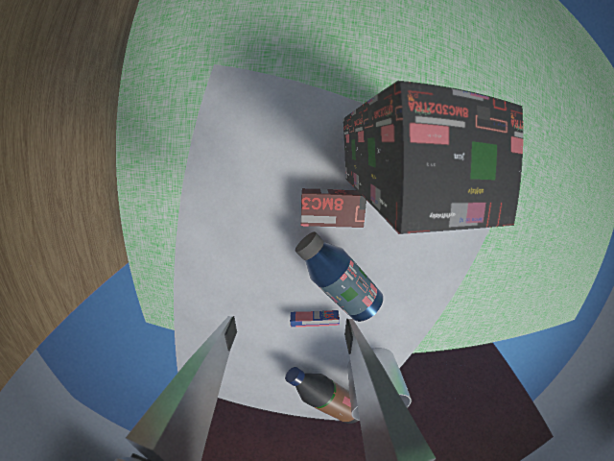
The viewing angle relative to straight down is 21 deg.
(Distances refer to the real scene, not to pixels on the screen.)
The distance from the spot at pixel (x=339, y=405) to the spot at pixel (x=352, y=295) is 24.4 centimetres.
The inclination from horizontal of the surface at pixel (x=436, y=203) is 0 deg.
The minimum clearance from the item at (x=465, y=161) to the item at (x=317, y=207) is 1.2 centimetres.
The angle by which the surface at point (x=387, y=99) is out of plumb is 0 deg.
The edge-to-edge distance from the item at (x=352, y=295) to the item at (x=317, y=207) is 0.8 centimetres.
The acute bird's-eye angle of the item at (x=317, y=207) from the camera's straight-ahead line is 90 deg.
